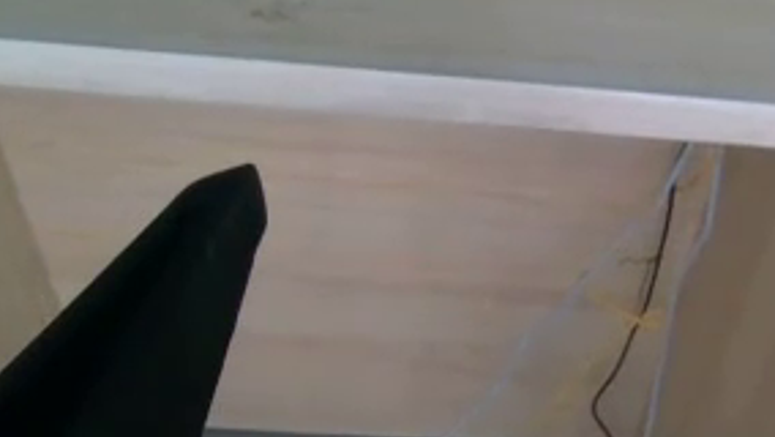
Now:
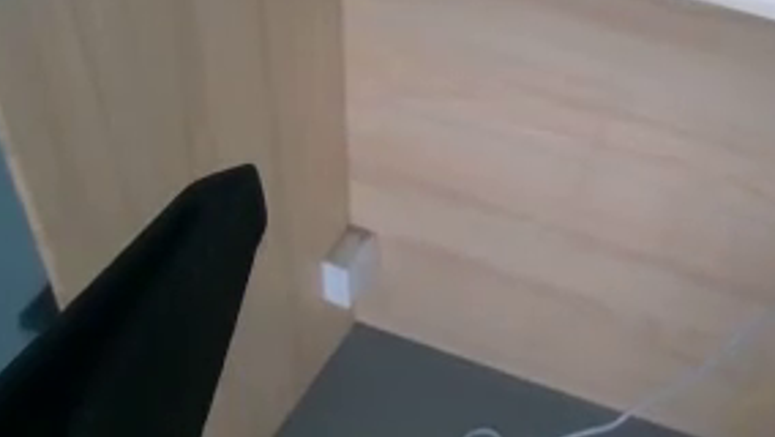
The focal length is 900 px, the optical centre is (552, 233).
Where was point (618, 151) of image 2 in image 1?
[349, 186]
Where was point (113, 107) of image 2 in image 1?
out of view
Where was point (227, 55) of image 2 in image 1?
out of view
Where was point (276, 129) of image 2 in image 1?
out of view
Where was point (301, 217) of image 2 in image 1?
out of view
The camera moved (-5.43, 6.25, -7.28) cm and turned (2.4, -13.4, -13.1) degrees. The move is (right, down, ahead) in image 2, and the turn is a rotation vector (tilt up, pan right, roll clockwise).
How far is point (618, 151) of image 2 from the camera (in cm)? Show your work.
Same point in image 1: (349, 186)
Lens distortion: small
With the camera's turn undone = (349, 186) rotated by (-2.4, 13.4, 13.1) degrees = (572, 204)
Parallax in y = 204 - 151 = 53 px
Pixels from centre = 204 - 233 = -29 px
Depth = (focal length * move down - pixels from centre * move ahead) / parallax = (900 * 6.25 - (-29) * (-7.28)) / 53 = (5625 - 211.12) / 53 = 5413.88 / 53 = 102.1 cm
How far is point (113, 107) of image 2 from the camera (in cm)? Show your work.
Same point in image 1: out of view, so can't triangulate
Estimated depth ≈ 70.3 cm
